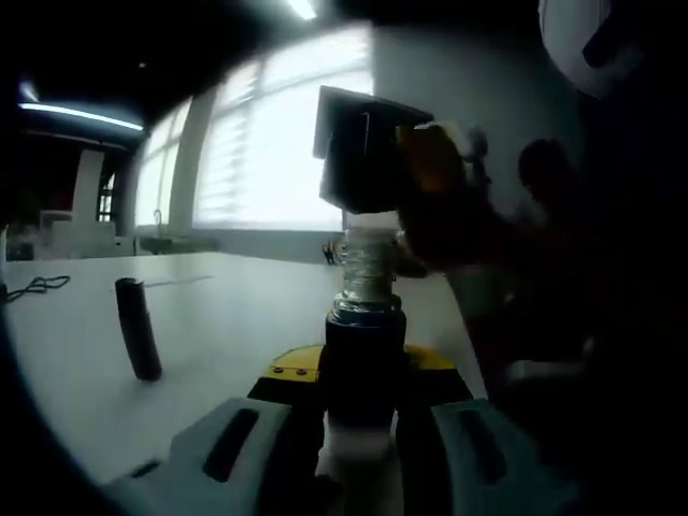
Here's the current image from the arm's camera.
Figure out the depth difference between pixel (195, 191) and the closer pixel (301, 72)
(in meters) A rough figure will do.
0.42 metres
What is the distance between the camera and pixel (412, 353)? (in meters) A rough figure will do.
0.10 metres
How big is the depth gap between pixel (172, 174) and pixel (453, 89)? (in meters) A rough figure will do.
0.96 metres
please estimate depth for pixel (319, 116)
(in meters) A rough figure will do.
0.85 metres
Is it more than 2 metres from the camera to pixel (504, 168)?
nope
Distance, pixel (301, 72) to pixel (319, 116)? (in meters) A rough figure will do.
0.98 metres
